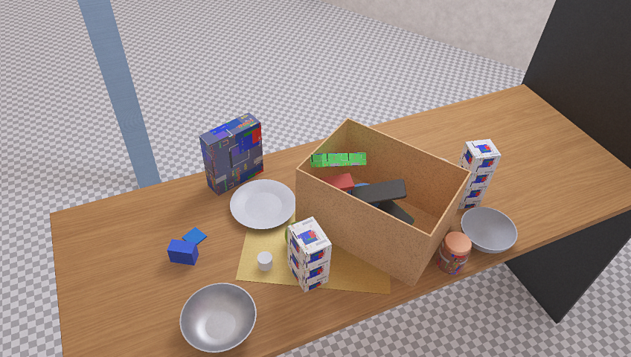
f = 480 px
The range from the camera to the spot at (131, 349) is 1.12 metres.
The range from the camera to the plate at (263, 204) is 1.43 metres.
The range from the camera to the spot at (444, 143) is 1.67 metres.
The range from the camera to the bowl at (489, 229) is 1.40 metres.
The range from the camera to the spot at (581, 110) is 1.72 metres.
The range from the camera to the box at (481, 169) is 1.34 metres.
